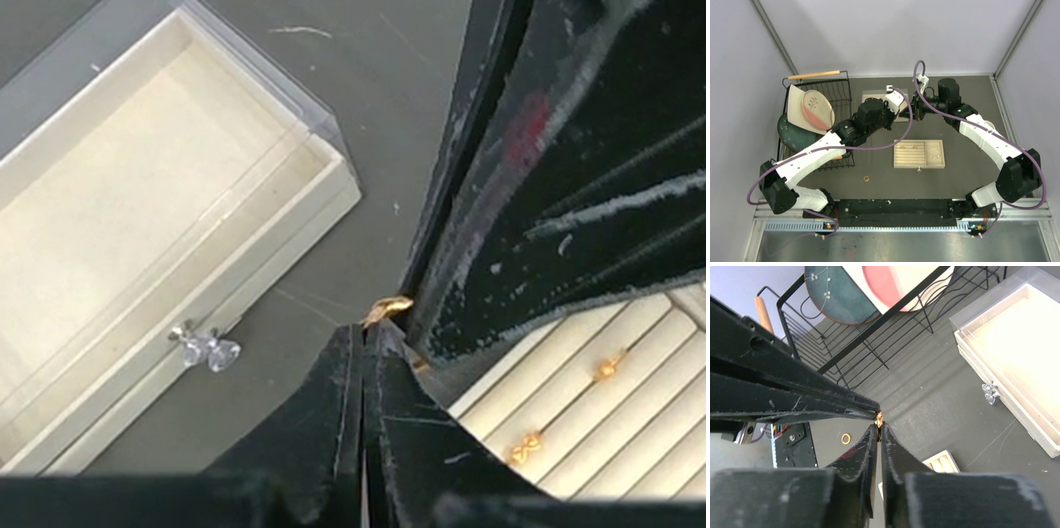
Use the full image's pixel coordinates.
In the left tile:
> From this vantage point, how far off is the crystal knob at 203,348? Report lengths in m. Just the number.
0.372
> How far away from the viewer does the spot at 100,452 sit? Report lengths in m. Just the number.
0.416
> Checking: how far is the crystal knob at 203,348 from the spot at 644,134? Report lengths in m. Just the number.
0.287
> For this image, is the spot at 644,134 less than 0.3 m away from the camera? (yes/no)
yes
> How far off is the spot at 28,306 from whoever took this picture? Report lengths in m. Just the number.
0.401
